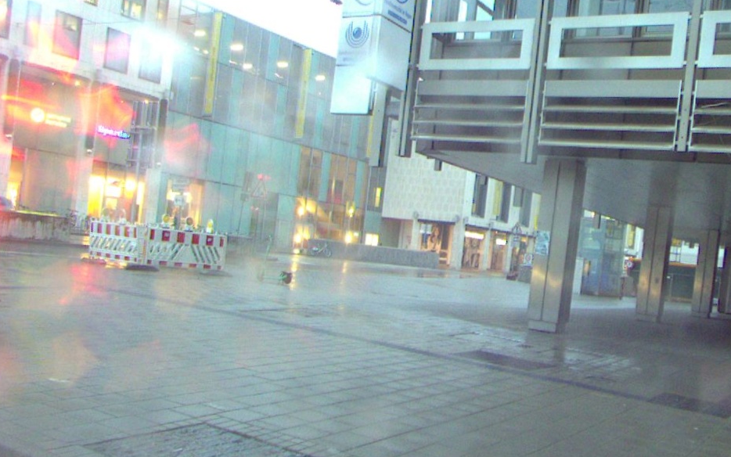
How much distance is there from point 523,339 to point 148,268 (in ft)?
34.7

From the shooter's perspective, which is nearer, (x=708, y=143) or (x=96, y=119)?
(x=708, y=143)

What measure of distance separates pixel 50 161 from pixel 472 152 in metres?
44.9

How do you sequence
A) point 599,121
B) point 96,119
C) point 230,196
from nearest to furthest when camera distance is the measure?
point 599,121, point 230,196, point 96,119

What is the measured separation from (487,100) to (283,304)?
5.24m

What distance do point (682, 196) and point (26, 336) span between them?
14.0 meters

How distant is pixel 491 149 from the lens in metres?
14.3

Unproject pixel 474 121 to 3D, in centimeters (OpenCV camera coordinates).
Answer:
(192, -178, 1338)

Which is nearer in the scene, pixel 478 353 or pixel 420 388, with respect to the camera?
pixel 420 388

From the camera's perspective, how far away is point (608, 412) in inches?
288

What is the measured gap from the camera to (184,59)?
60638 millimetres

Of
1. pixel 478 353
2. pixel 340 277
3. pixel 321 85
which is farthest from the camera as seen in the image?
pixel 321 85

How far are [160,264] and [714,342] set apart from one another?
13.3m

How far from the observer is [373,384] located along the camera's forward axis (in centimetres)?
758

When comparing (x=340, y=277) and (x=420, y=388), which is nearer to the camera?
(x=420, y=388)

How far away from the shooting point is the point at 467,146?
47.9 ft

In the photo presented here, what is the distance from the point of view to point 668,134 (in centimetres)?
1241

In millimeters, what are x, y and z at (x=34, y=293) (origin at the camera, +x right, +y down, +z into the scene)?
(-5056, 985, 12604)

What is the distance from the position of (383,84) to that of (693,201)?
892 centimetres

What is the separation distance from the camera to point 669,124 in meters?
12.4

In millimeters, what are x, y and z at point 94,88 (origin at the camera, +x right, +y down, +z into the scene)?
(-16838, -8404, 51547)

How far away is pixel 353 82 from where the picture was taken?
17.0 m

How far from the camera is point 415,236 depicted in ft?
255
